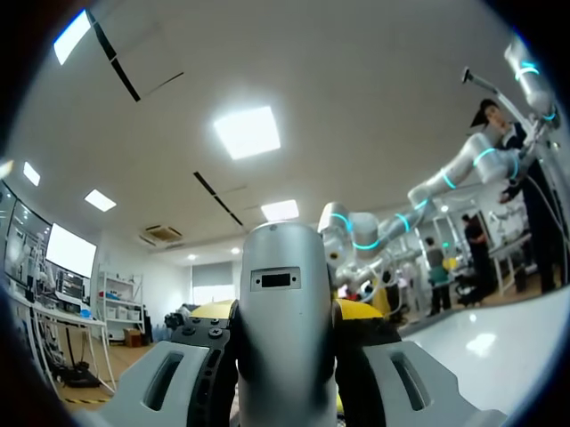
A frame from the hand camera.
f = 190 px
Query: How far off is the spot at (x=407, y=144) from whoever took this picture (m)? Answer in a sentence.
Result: It's roughly 2.24 m from the lens.
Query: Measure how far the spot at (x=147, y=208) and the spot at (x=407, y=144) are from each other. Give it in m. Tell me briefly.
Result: ~4.35 m
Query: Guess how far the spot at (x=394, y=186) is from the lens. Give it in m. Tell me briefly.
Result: Looks like 3.21 m.
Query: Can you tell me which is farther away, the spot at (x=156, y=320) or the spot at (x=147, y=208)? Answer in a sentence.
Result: The spot at (x=156, y=320) is farther.
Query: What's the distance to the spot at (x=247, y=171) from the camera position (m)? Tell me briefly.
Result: Looks like 2.44 m.
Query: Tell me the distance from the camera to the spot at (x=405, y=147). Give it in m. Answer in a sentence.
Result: It's roughly 2.29 m from the lens.
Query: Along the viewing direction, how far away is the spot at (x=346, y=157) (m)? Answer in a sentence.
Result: The spot at (x=346, y=157) sits about 2.45 m away.
